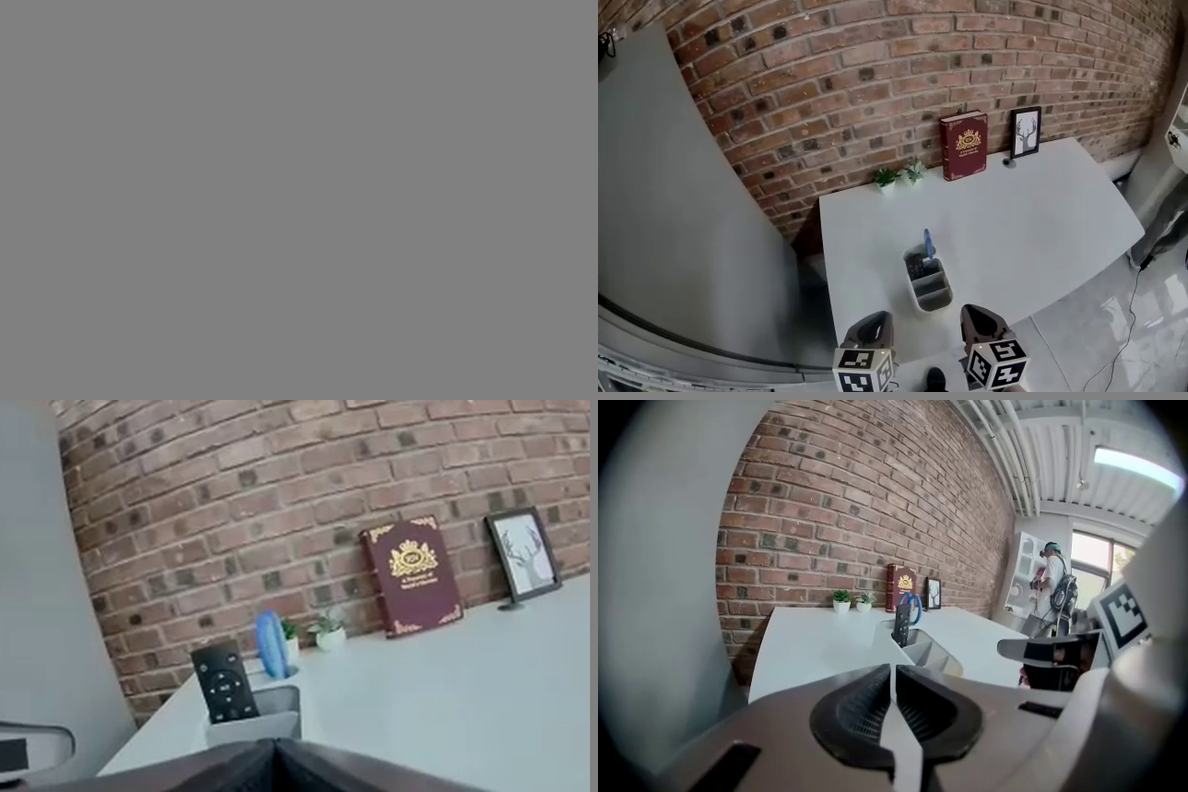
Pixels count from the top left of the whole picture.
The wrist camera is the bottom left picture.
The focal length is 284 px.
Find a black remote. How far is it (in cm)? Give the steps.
Position in the image: (221, 679)
Endpoints: (202, 690), (245, 676)
Size in the image = √((245 − 202)² + (690 − 676)²) = 45 px
True size ≈ 4.1 cm
Depth = focal length × true size / size in the image = 284 × 4.1 / 45 = 25.9 cm
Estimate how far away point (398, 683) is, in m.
0.39
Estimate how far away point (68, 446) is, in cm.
64.2
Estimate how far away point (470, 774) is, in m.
0.20
